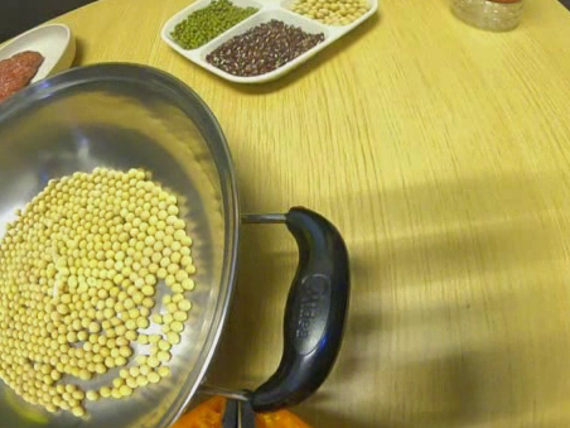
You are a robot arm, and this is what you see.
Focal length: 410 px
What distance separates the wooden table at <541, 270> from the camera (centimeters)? ~17.2 centimeters
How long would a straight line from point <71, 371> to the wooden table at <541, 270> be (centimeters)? ~25.9 centimeters
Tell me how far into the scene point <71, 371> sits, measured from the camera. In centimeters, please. ~18.8 centimeters
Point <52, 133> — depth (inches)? ~9.5 inches
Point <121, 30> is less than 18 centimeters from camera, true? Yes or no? no
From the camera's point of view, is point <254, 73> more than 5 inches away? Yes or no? yes
